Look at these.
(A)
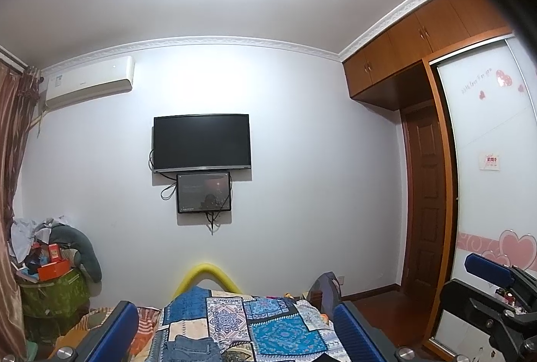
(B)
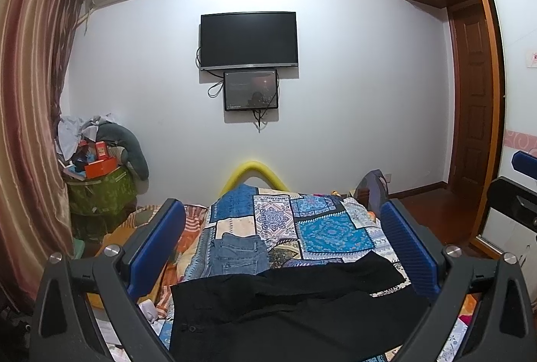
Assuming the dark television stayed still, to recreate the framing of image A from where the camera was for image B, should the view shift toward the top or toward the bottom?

toward the top

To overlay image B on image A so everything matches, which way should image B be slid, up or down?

down

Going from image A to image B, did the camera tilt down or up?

down

